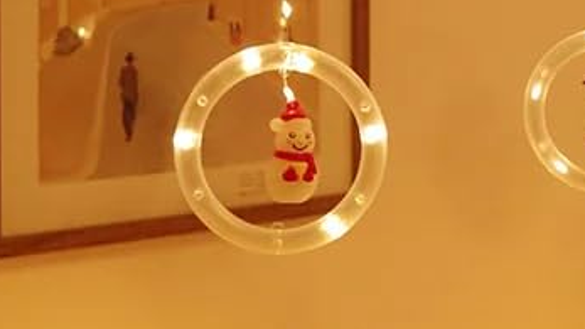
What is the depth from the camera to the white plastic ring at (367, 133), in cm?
164.8
